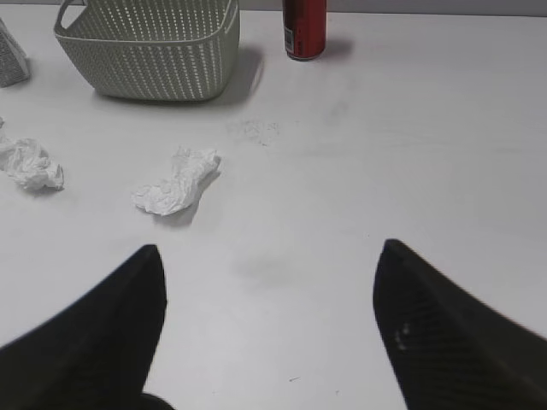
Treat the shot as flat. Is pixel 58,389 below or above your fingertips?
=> below
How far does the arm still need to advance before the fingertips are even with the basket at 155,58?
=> around 37.7 cm
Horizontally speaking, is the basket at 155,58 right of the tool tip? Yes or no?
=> no
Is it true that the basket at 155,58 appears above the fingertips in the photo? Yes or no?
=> yes
